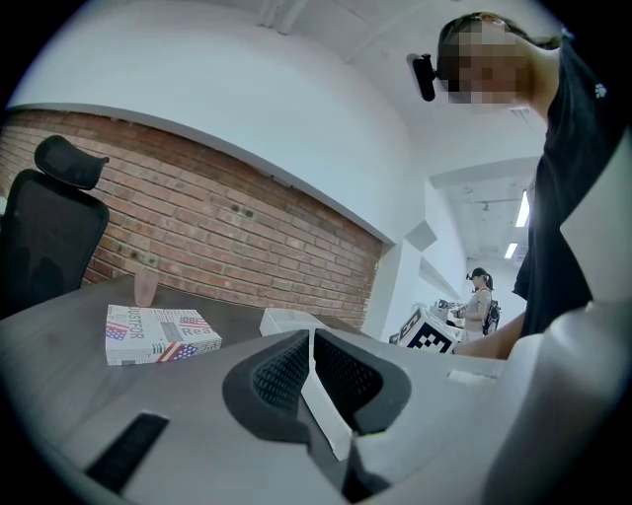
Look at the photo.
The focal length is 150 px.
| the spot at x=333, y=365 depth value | 7.7 cm. |
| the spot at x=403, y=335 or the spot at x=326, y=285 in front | The spot at x=403, y=335. |
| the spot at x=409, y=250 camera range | 117.7 cm. |
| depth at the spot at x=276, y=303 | 78.4 cm. |
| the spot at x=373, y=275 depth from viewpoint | 122.9 cm. |
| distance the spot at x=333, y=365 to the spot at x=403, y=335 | 18.3 cm. |
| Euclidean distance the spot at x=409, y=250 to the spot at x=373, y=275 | 38.9 cm. |
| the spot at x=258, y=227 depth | 72.5 cm. |
